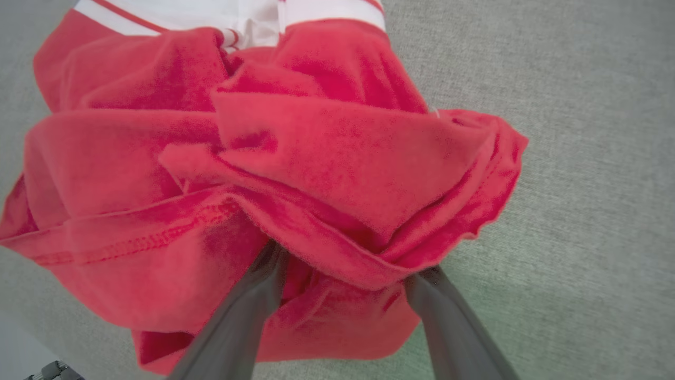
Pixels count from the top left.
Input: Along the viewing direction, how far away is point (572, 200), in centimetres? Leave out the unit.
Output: 12
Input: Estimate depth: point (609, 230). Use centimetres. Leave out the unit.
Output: 12
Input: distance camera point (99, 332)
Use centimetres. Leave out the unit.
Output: 16
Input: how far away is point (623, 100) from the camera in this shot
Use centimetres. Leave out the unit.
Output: 13
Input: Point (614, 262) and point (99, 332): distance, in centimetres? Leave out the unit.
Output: 29
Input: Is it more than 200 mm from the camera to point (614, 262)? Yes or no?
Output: No
